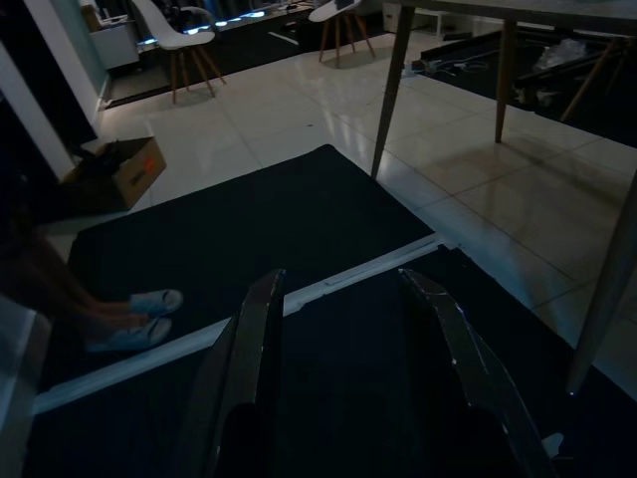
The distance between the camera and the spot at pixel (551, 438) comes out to 828 millimetres.
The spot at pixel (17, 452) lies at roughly 950 millimetres from the camera.
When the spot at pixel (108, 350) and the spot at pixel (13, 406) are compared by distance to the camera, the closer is the spot at pixel (13, 406).
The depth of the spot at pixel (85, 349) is 1190 millimetres.
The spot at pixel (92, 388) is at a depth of 1081 millimetres.
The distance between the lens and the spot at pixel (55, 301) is 1076 millimetres.
